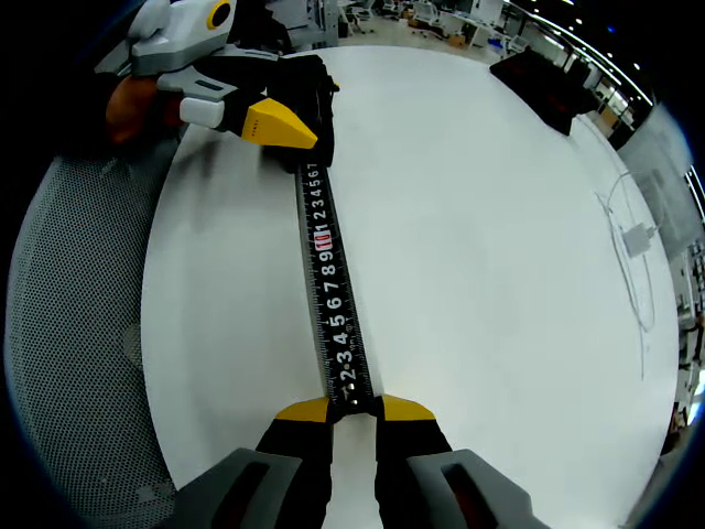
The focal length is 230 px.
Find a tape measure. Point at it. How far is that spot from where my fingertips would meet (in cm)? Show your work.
Where the fingertips would meet: pixel (360, 387), depth ≈ 12.5 cm
Tape measure: pixel (332, 302), depth ≈ 12.1 cm
Ahead = object depth - fingertip depth = 12.1 - 12.5 = -0.4 cm
Right of the fingertips ≈ -1.5 cm
Down from the fingertips ≈ -5.1 cm
Distance = √(ahead² + right² + down²) = √((-0.4)² + (-1.5)² + (-5.1)²) = 5.3 cm
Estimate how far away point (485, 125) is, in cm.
20.1
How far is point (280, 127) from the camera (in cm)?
12.2
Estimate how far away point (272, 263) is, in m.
0.150
